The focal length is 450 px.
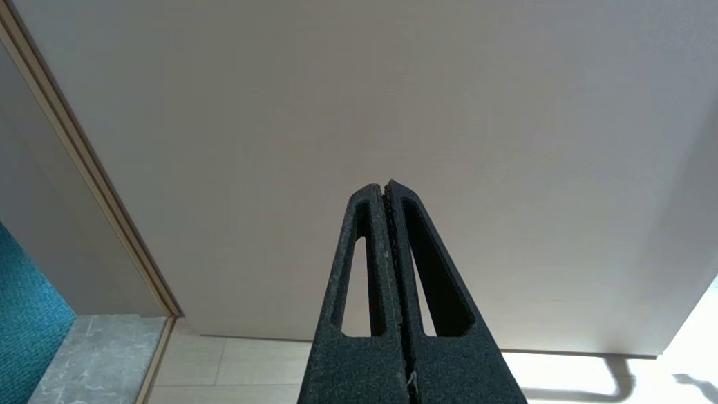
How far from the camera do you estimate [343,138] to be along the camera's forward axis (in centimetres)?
61.6

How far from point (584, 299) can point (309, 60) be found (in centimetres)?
60.6

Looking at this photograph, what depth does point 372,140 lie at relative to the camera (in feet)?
2.013

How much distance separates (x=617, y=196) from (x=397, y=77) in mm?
352

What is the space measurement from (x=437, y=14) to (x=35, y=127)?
0.622m

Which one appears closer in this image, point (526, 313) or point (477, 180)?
point (477, 180)

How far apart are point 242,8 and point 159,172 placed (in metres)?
0.300

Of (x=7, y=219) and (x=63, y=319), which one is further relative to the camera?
(x=63, y=319)

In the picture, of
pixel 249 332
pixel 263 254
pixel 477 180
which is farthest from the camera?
pixel 249 332

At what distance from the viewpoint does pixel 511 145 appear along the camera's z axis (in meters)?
0.600

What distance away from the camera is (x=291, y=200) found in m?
0.697

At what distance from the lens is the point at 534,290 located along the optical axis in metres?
0.775

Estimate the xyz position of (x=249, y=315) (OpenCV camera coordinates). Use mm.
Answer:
(-228, 236, 911)

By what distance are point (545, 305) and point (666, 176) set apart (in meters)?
0.299

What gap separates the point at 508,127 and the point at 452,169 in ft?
0.303

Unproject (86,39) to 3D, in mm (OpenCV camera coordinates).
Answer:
(-343, -205, 557)

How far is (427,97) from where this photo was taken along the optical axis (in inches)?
22.33

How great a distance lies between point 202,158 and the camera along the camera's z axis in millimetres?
662

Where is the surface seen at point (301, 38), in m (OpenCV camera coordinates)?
(-0.069, -0.192, 0.533)

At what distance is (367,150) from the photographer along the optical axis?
0.626 m

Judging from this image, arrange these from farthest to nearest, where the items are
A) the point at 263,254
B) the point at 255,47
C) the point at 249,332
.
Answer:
1. the point at 249,332
2. the point at 263,254
3. the point at 255,47

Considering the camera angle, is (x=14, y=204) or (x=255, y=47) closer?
(x=255, y=47)

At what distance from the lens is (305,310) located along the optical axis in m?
0.879
